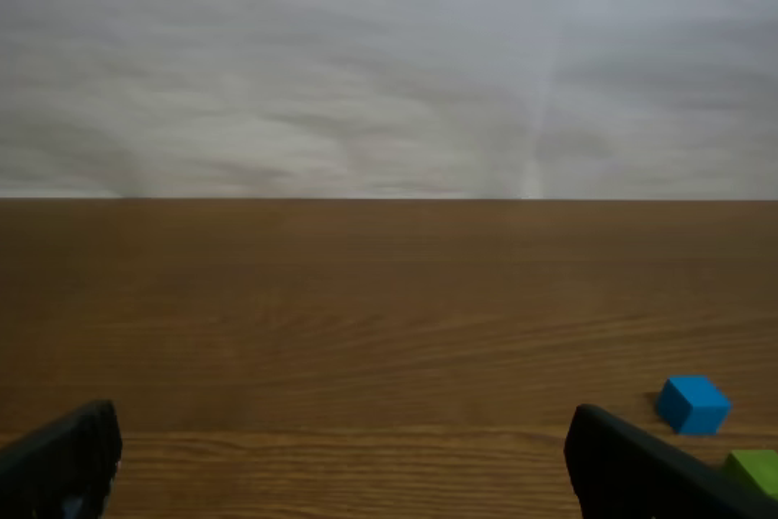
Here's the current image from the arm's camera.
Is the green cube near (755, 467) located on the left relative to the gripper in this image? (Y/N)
N
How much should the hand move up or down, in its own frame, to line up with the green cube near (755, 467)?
5.7 inches down
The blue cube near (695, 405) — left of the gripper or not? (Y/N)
N
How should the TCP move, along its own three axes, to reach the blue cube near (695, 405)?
8.5 inches right, 5.5 inches down, 6.5 inches forward
